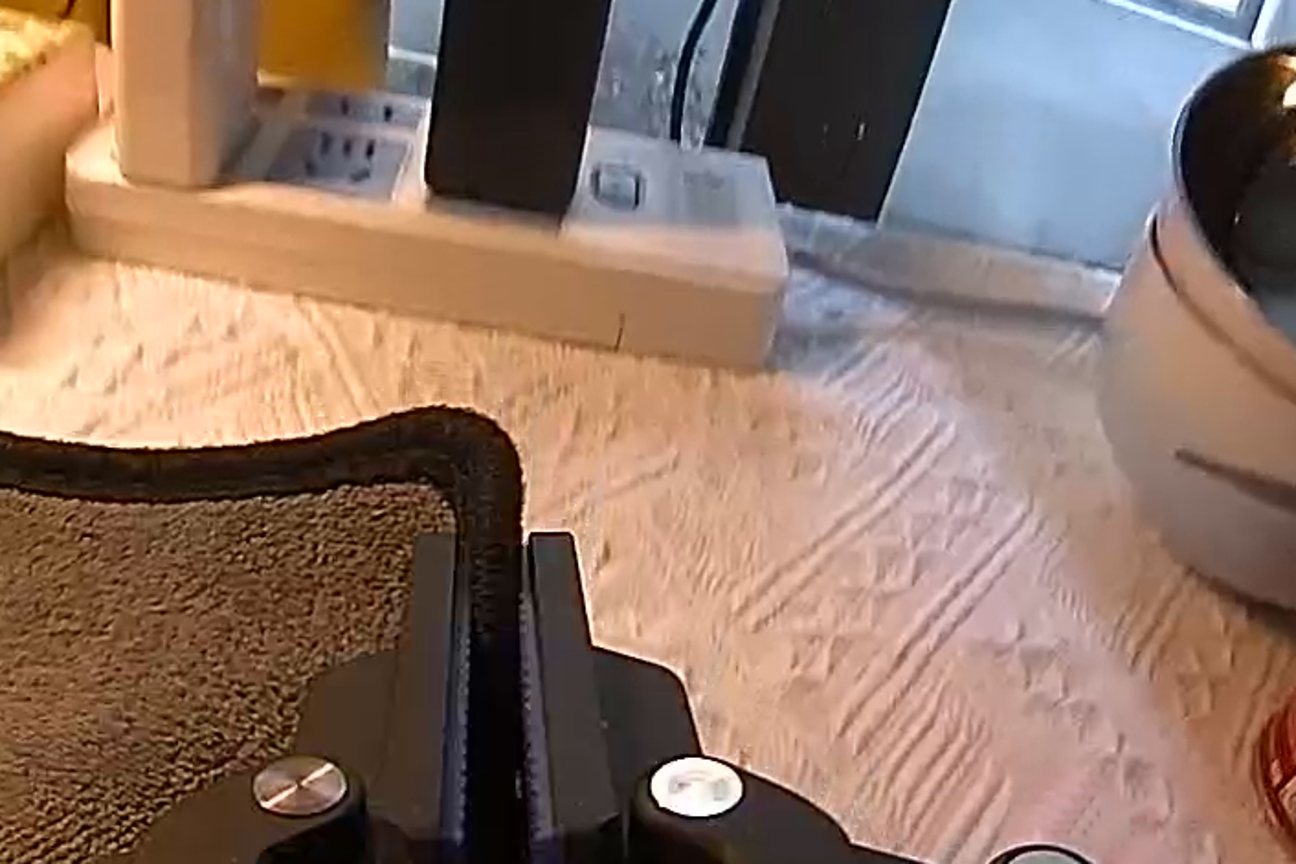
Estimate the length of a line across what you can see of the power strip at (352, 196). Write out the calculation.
Real size ≈ 18.7 cm
Edge pixels: (71, 149), (786, 270)
Size in pixels = √((786 - 71)² + (270 - 149)²) = 725 px
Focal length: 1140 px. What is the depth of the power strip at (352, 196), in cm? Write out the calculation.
Distance = focal length × real size / size in pixels = 1140 × 18.7 / 725 = 29.4 cm
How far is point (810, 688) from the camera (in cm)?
20.2
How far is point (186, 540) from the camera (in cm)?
17.1
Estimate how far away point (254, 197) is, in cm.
27.7
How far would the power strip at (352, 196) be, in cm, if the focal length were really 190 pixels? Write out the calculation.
Distance = focal length × real size / size in pixels = 190 × 18.7 / 725 = 4.9 cm
